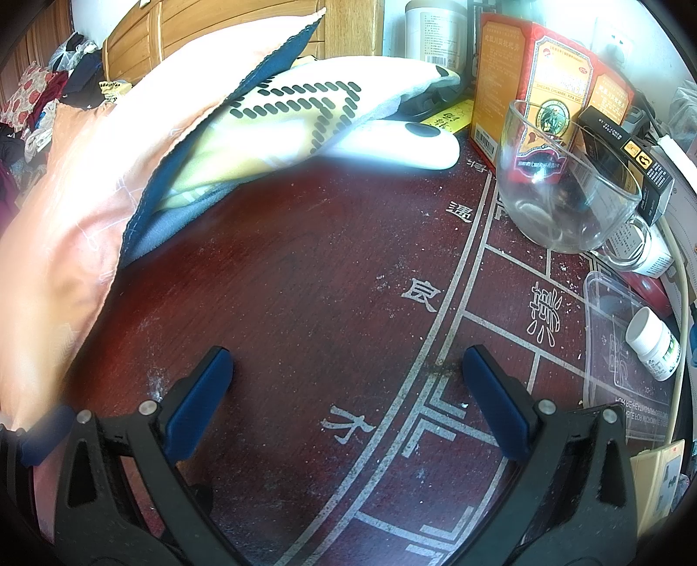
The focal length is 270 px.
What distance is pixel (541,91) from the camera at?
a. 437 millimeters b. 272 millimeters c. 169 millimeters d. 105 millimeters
c
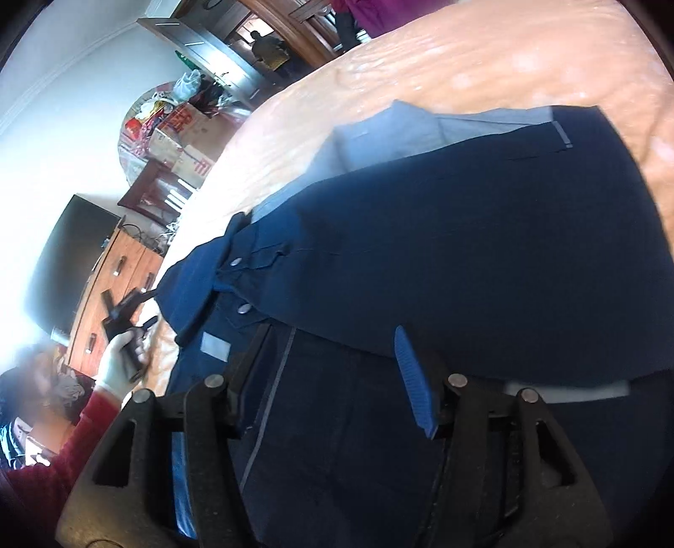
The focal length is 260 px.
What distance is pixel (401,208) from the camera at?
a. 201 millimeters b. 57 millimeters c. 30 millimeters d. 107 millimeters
a
